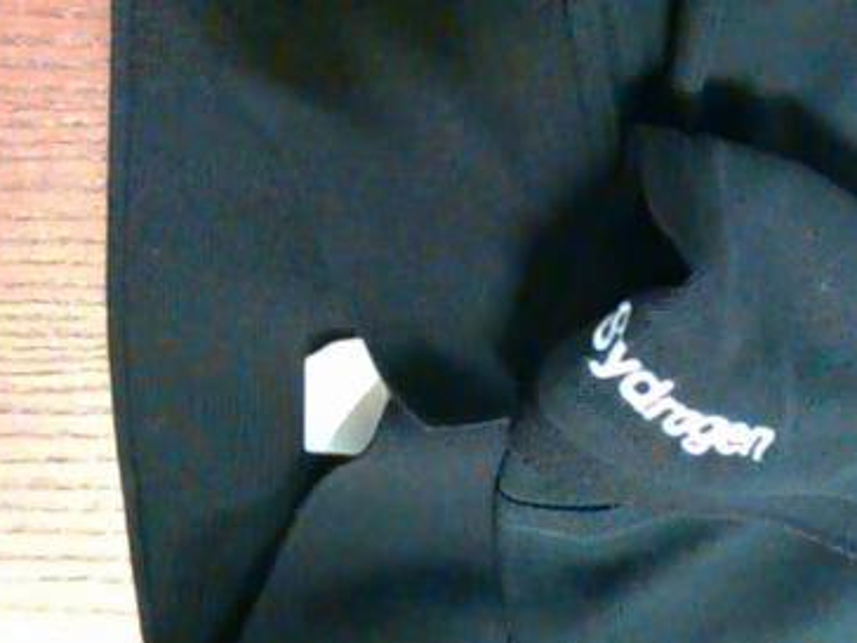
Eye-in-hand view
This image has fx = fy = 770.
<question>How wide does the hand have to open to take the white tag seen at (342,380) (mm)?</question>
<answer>18 millimetres</answer>
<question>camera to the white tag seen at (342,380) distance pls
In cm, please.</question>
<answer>16.8 centimetres</answer>
